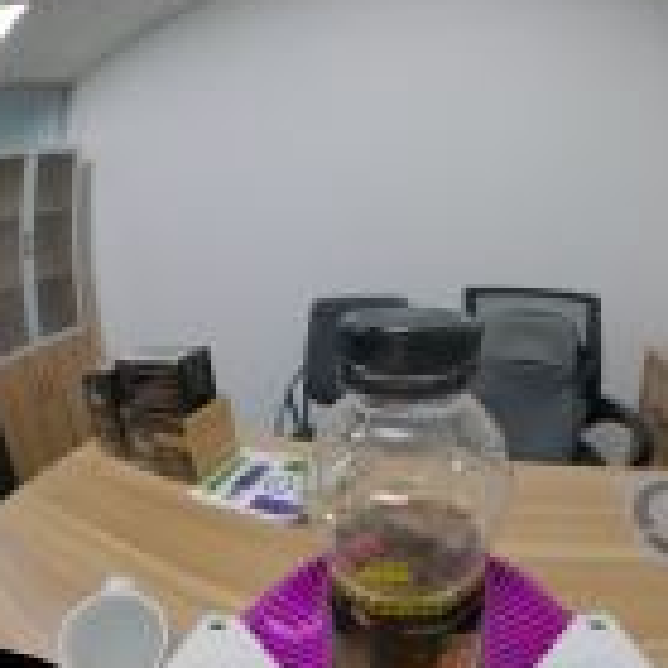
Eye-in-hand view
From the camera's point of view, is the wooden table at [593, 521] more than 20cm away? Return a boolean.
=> True
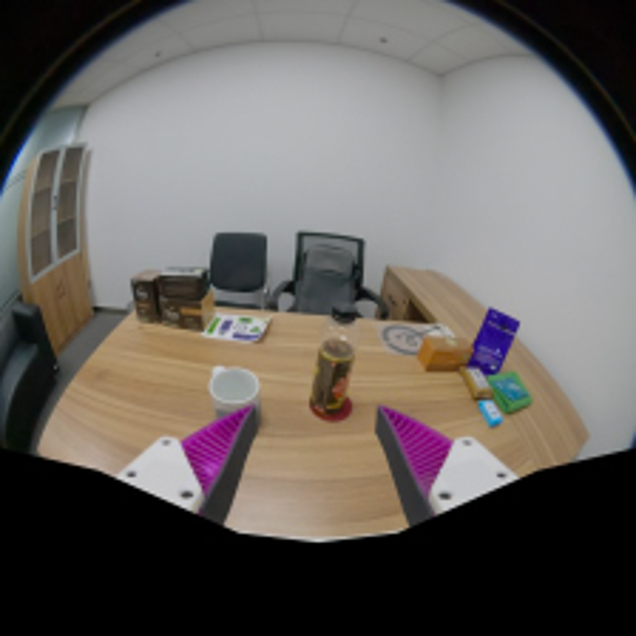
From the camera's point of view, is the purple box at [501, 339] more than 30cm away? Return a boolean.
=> True
